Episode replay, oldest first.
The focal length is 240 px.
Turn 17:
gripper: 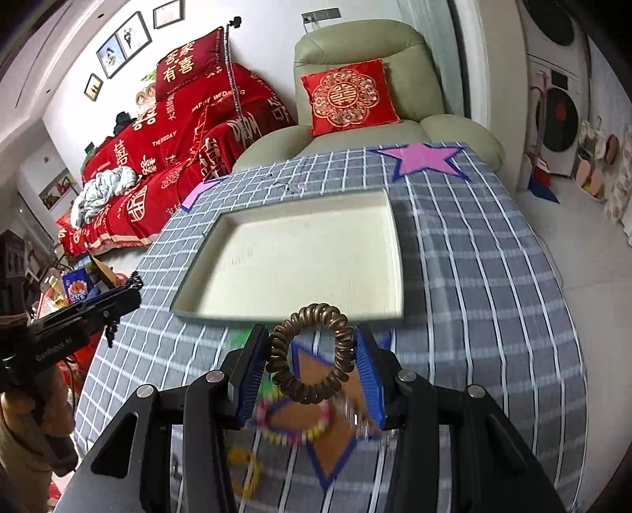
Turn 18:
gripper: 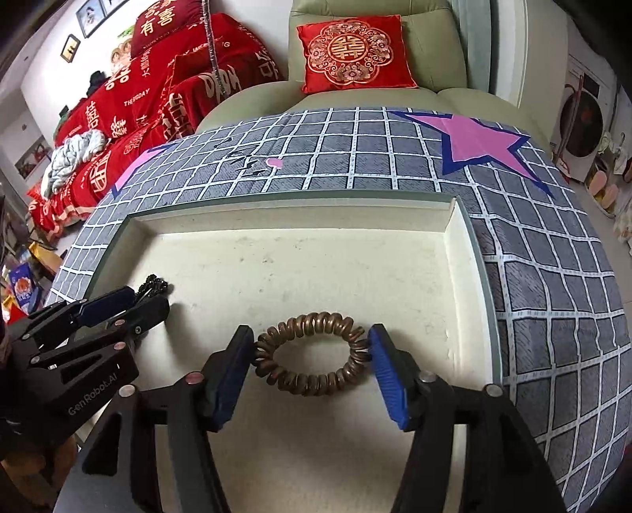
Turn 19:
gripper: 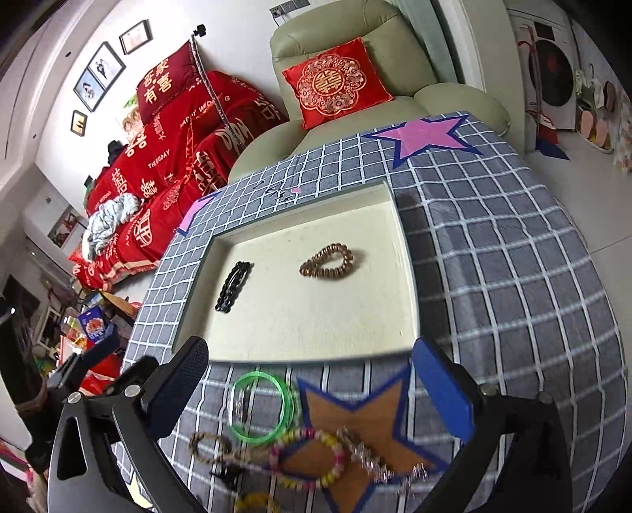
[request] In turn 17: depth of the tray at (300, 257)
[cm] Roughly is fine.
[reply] 33 cm.
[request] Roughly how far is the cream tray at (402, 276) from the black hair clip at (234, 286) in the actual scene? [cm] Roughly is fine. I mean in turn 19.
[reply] 22 cm.
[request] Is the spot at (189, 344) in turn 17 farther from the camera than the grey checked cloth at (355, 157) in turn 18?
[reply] Yes.
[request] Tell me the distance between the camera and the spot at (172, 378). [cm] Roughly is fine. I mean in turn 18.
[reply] 13 cm.
